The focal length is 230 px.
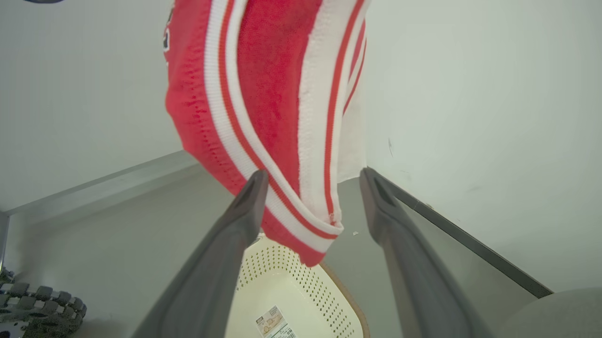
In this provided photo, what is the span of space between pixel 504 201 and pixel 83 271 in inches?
42.51

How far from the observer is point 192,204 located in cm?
74.6

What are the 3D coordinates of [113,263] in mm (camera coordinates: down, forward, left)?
(252, 583, 490)

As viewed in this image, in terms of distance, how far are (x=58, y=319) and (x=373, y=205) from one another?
25.46 inches

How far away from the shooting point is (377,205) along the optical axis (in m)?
0.084

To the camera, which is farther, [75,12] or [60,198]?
[60,198]

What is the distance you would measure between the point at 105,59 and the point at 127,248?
497 millimetres

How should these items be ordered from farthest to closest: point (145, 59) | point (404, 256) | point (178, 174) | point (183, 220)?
point (178, 174)
point (183, 220)
point (145, 59)
point (404, 256)

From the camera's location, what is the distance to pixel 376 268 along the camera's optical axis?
0.632 m

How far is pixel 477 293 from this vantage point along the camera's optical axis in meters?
0.594

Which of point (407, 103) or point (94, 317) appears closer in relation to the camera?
point (94, 317)

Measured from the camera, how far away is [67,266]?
0.565 meters

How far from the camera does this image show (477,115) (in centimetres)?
54.5

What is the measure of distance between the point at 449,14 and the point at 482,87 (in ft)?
0.592

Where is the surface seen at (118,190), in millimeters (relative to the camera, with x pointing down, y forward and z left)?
(78, 751, 605)

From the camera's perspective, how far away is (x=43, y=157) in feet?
1.958

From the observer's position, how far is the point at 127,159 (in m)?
0.727

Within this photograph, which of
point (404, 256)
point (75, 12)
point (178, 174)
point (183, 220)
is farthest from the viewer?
point (178, 174)

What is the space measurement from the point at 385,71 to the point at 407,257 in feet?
2.357

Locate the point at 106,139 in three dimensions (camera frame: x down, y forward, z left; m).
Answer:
(-0.080, 0.660, 0.571)

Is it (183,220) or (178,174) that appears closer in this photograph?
(183,220)

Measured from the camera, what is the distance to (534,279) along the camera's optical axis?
0.579m

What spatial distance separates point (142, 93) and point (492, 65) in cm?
88.1
